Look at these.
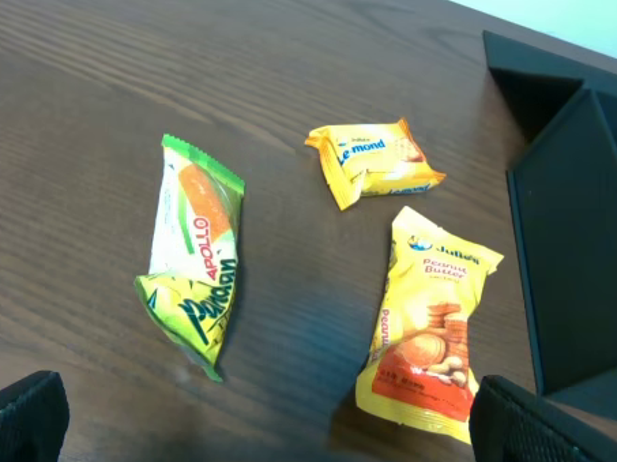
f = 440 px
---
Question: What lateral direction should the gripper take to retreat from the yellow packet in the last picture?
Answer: Left.

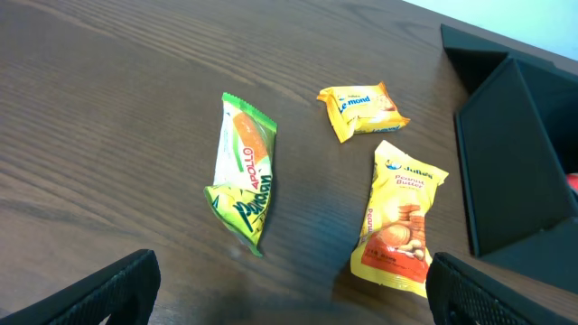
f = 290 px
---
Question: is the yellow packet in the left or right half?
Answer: Right.

